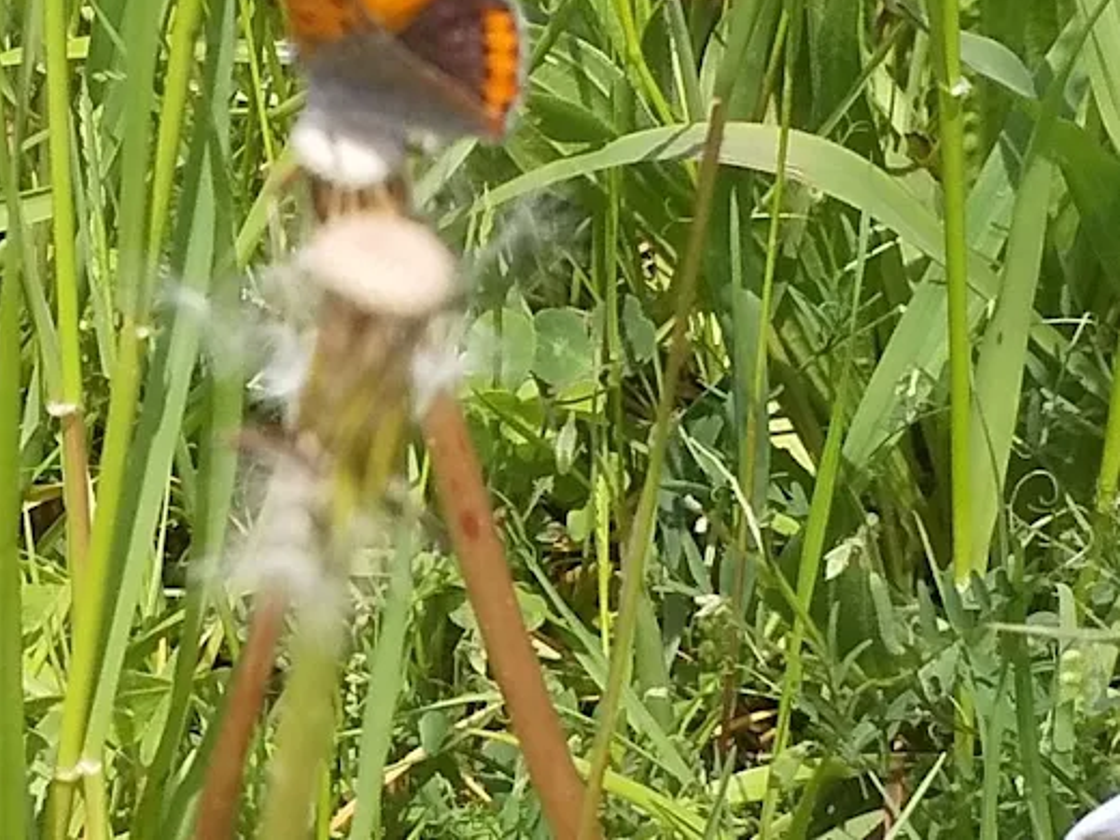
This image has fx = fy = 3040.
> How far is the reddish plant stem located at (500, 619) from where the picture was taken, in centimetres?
25.2cm.
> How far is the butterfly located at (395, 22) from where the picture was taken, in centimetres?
22.1cm.
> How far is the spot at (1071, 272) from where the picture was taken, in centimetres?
43.3cm.
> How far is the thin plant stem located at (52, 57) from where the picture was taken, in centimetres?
29.5cm.
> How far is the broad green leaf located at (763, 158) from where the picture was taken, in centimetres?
40.0cm.
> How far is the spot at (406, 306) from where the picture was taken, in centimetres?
21.3cm.
